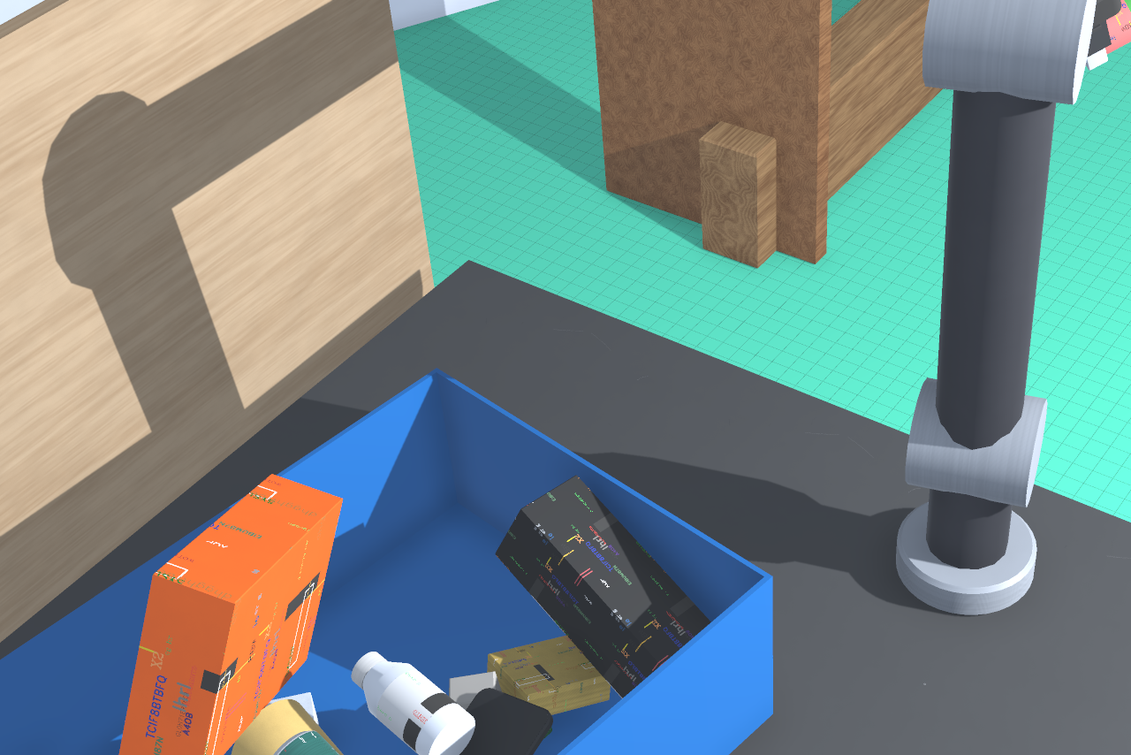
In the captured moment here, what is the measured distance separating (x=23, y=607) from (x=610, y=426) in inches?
24.11

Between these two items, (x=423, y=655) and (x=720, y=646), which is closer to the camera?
(x=720, y=646)

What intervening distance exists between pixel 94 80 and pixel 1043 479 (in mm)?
1552

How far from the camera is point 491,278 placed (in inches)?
78.80

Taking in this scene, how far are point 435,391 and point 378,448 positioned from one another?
0.076 m

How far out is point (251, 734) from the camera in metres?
1.404

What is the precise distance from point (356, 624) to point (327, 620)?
0.094 ft

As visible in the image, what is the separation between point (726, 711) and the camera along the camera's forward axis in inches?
56.39

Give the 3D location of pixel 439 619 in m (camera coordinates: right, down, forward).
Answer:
(-0.115, 0.221, 1.607)

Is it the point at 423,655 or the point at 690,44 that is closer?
the point at 423,655

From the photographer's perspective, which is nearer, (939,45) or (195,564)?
(939,45)

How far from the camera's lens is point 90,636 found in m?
1.440

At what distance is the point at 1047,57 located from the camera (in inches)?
46.08

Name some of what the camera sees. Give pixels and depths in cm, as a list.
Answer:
- bottle [413, 706]: 136.8 cm

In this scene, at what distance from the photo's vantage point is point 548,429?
1.798 m

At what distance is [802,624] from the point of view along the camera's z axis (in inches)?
61.90

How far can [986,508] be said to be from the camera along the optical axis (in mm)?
1512

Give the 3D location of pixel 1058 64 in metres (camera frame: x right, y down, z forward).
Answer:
(0.327, -0.208, 1.170)
